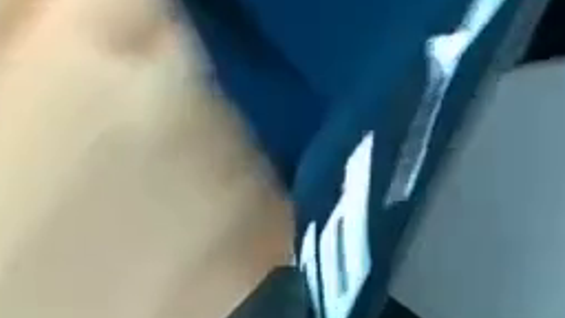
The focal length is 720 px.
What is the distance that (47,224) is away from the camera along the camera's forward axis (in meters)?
0.219

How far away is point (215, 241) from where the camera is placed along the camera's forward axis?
226 mm

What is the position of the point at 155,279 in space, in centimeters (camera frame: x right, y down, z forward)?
(-3.9, 3.7, 21.8)

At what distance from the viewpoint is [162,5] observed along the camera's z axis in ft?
0.836

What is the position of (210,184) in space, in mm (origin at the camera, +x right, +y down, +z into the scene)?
(-24, 8, 233)

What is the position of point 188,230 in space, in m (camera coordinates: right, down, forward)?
(-0.030, 0.023, 0.226)

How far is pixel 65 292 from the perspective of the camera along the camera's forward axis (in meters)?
0.212

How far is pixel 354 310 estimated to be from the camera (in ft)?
0.278

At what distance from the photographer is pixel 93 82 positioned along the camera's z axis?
0.785ft

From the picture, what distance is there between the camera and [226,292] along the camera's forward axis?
22.0 centimetres

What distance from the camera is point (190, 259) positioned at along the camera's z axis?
22.2 centimetres

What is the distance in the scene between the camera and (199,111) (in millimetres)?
242
